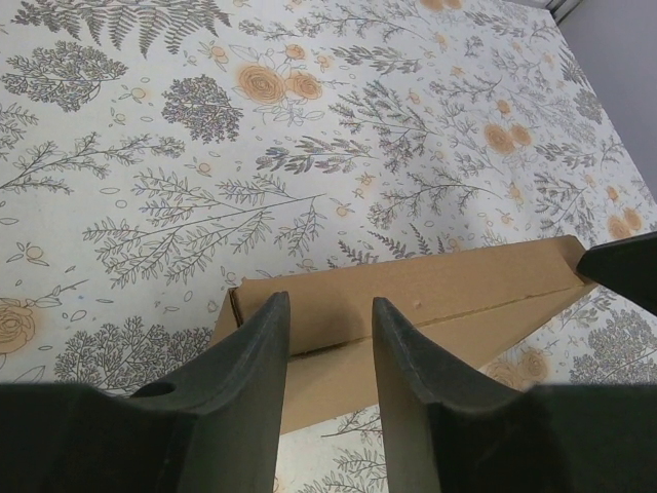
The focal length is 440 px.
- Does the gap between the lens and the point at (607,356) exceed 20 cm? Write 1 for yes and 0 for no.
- 1
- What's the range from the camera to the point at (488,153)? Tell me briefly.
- Measured from the camera, the point at (488,153) is 45.5 cm away.
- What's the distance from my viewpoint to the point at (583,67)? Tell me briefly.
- Measured from the camera, the point at (583,67) is 66.7 cm away.
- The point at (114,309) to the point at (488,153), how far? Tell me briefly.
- distance from the point at (114,309) to the point at (488,153) is roughly 37.6 cm
